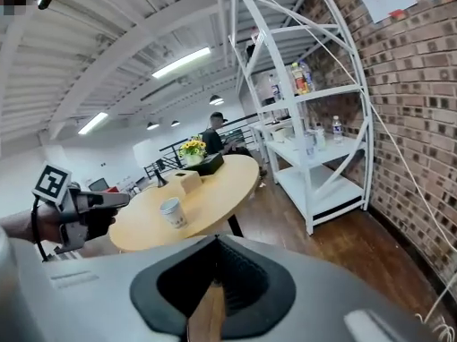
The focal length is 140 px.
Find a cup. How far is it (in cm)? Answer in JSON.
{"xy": [170, 210], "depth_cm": 39.0}
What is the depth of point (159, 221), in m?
0.50
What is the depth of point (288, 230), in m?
1.00
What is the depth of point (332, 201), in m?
0.85
